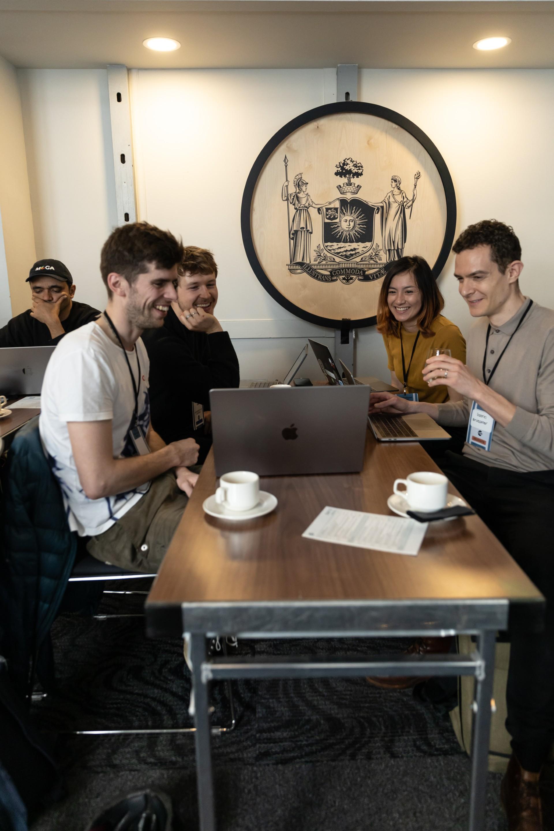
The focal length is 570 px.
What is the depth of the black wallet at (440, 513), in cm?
114.5
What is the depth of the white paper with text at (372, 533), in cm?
112.1
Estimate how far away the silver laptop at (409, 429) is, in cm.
187.8
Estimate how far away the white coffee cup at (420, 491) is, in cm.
116.1
